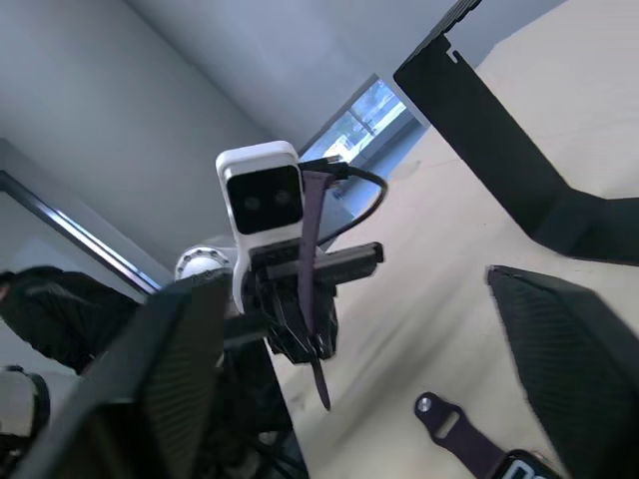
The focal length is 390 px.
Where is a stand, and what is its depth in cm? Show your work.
Pixel: (504, 161)
Opposite edges: (430, 33), (616, 263)
Apparent size = √((616 - 430)² + (263 - 33)²) = 296 px
True size ≈ 17.8 cm
Distance from the camera = focal length · true size / apparent size = 390 · 17.8 / 296 = 23.5 cm
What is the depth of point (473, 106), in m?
0.25
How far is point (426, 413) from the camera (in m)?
0.27
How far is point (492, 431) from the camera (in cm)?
22.5
